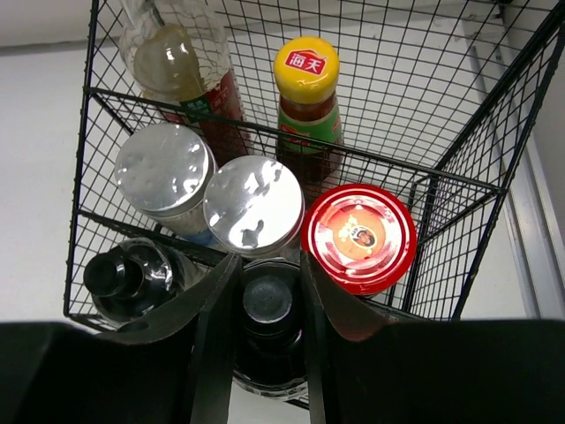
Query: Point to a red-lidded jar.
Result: (359, 237)
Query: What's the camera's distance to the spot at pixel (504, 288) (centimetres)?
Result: 34.5 cm
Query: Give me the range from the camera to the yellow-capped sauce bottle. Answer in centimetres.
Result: 17.1 cm
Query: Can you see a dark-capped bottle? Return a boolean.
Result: true
